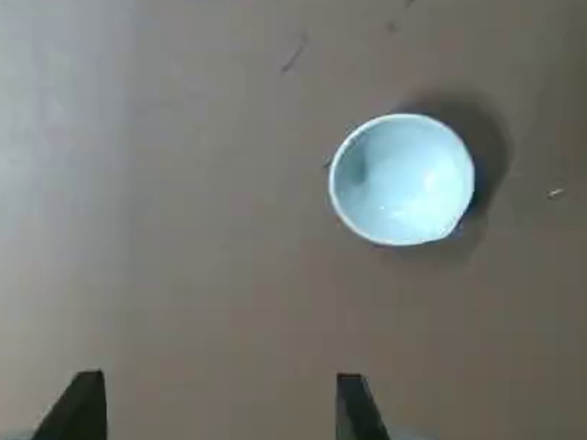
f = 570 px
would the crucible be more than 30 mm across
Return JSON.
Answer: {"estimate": true}
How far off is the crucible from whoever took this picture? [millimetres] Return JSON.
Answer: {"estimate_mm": 282}
